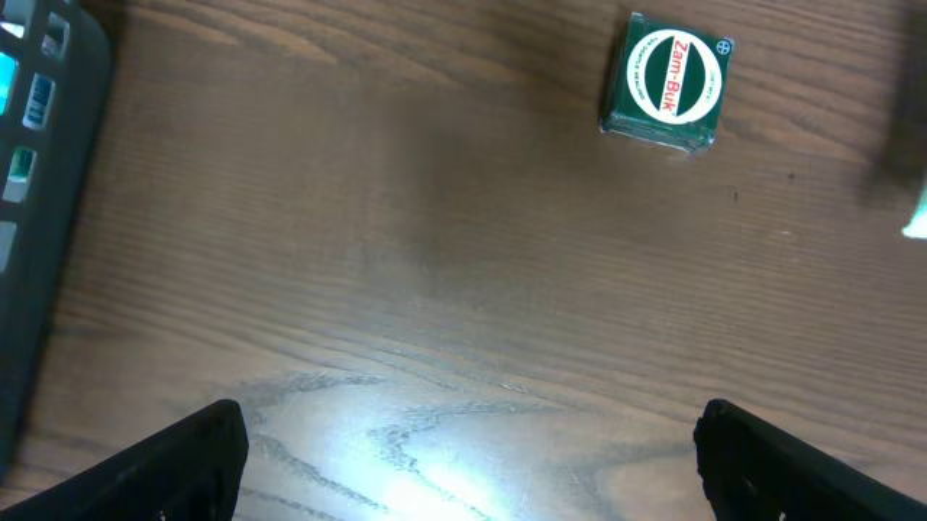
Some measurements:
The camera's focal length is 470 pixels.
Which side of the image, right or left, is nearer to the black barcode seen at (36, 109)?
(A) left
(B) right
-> (A)
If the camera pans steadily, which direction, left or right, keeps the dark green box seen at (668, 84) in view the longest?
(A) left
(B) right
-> (B)
